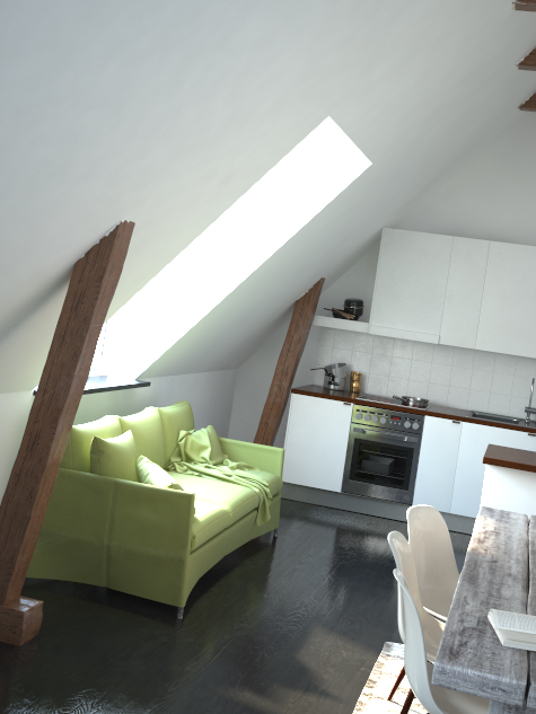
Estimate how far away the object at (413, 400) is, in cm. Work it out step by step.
Endpoints: (393, 397), (428, 403)
Real span ~ 30.3 cm
Span in pixels = sqrt((428 - 393)**2 + (403 - 397)**2) = 36 px
Focal length ~ 1000 px
Distance = focal length * real span / span in pixels = 1000 * 30.3 / 36 = 841.7 cm
